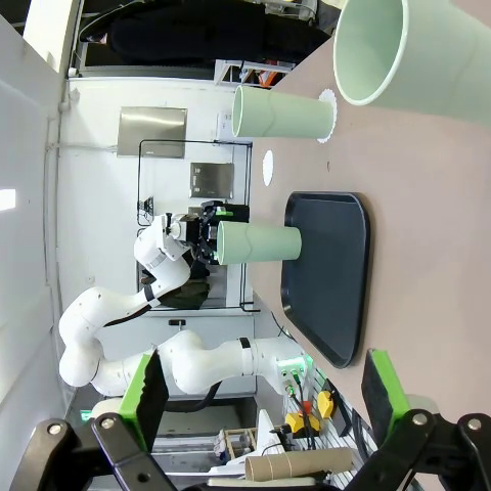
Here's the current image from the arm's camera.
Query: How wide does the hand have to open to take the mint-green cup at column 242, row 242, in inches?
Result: Around 3 in.
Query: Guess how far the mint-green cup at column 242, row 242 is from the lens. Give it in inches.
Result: Around 27 in.
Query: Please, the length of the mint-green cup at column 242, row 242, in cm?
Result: Around 17 cm.
